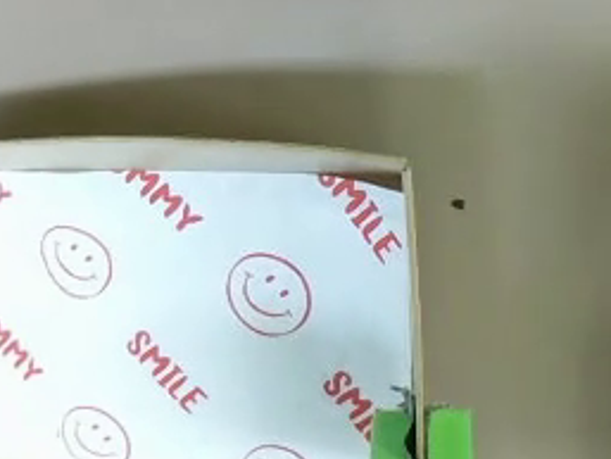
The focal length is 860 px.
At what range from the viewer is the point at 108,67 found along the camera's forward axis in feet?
0.565

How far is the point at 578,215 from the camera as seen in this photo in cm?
15.9

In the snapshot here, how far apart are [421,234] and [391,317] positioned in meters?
0.018

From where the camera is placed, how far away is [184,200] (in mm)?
166

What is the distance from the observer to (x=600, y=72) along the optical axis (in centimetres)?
15.0

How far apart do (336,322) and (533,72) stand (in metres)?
0.061

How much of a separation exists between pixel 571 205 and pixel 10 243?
115mm

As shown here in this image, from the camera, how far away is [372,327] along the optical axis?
0.541 ft

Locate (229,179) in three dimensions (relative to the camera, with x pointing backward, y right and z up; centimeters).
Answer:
(-16.3, -1.5, 0.9)

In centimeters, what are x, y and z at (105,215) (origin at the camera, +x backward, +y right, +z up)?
(-17.1, -4.0, 0.3)

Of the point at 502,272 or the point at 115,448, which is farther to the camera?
the point at 115,448

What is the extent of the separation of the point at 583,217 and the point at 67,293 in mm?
106

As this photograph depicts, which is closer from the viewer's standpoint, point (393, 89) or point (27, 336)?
point (393, 89)

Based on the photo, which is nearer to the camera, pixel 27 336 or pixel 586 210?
pixel 586 210

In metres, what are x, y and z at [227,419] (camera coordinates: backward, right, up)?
(-0.178, -0.017, -0.040)

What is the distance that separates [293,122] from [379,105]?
1.7 centimetres

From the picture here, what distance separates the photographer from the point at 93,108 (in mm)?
175

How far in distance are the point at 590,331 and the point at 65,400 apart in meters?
0.114

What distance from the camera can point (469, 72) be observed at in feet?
0.512

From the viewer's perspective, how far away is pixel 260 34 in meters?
0.163

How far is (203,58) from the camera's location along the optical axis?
167 millimetres
